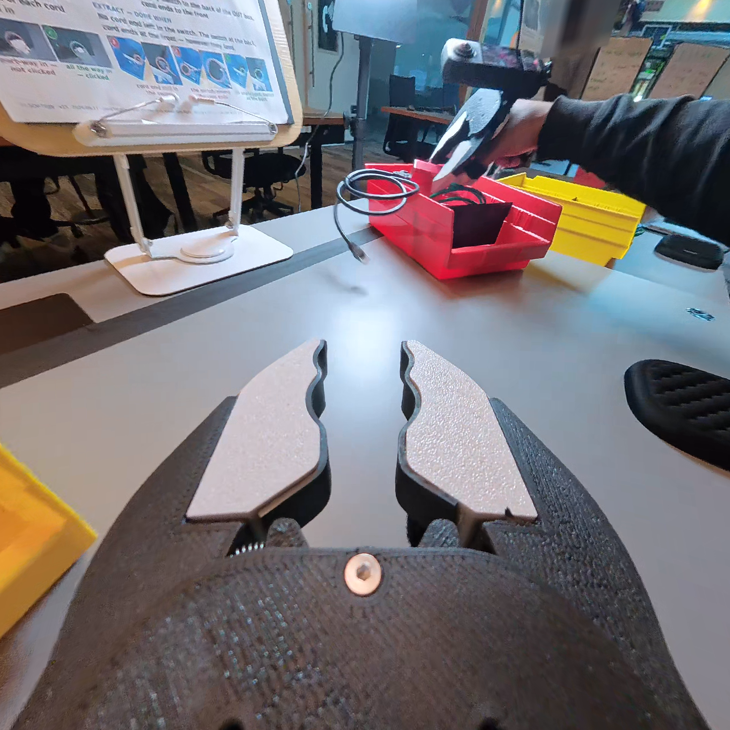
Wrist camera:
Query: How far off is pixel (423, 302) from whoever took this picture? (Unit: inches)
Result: 16.8 inches.
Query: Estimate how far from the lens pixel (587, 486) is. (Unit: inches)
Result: 9.5 inches.
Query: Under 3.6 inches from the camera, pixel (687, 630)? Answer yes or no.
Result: No.
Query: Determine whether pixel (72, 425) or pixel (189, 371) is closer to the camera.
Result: Pixel (72, 425).
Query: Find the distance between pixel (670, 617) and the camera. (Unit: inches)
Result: 7.2 inches.
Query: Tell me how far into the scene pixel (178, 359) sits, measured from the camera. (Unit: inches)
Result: 11.9 inches.
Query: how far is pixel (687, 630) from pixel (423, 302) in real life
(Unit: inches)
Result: 14.3 inches.
